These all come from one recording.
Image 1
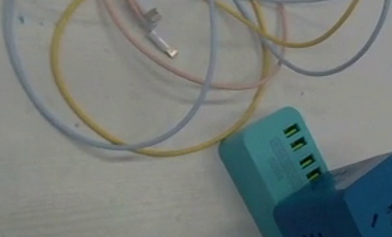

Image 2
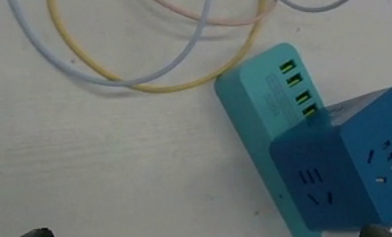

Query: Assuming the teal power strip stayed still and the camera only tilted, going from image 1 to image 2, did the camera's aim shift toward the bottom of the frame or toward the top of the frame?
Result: Toward the bottom of the frame.
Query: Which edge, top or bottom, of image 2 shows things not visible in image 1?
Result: Bottom.
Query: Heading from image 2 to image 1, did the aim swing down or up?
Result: Up.
